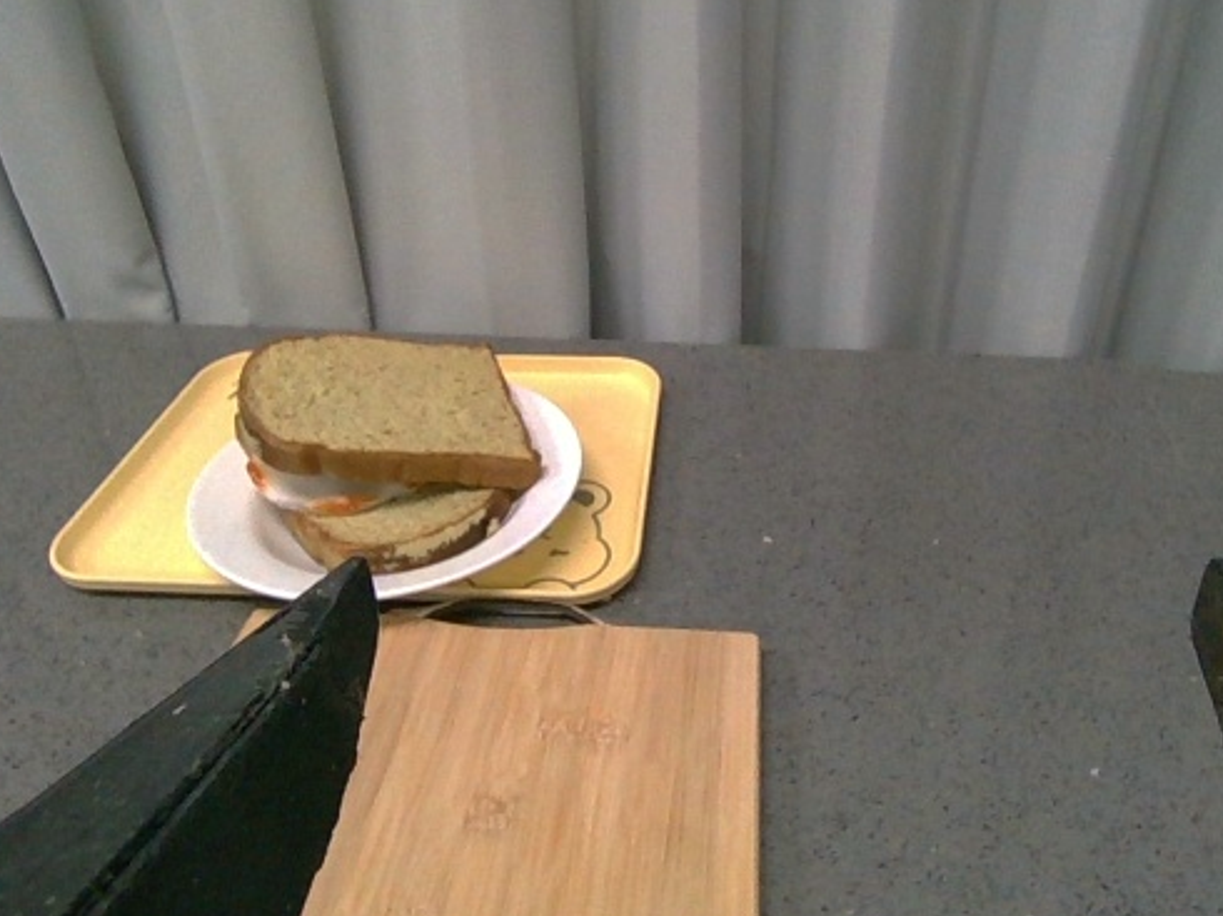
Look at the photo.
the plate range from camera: 496mm
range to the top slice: 497mm
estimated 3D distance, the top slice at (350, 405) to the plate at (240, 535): 85mm
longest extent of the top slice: 139mm
